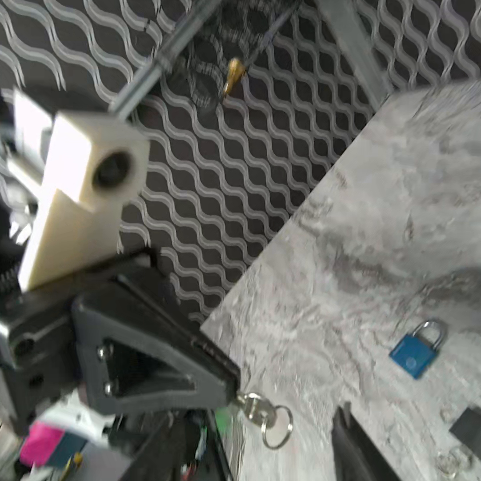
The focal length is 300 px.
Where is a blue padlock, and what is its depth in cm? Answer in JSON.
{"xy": [412, 354], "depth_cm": 32.2}
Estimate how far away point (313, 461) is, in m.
0.34
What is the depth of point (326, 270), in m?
0.51
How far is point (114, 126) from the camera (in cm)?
12.3
